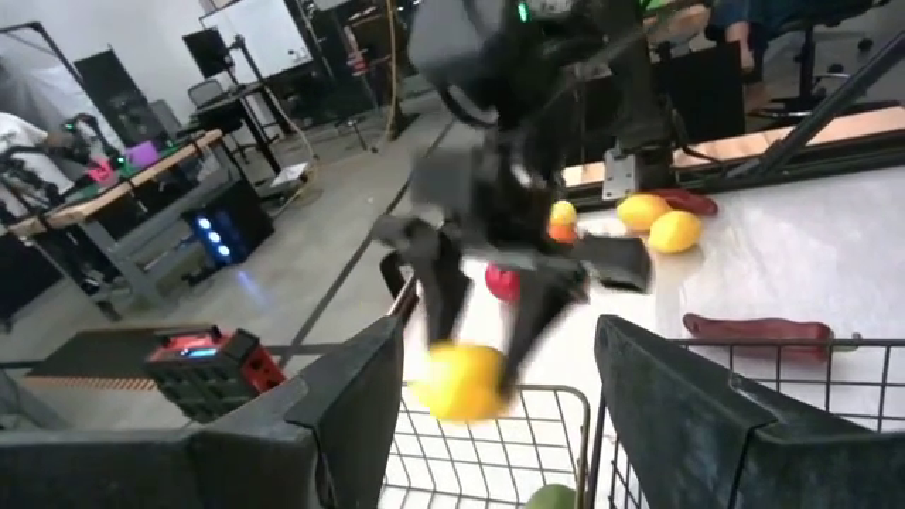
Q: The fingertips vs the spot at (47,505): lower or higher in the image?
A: higher
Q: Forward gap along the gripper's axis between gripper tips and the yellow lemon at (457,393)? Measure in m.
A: 0.120
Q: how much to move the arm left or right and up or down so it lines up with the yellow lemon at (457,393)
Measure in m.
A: 0.010 to the left, 0.104 down
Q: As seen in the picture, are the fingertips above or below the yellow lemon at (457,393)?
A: above
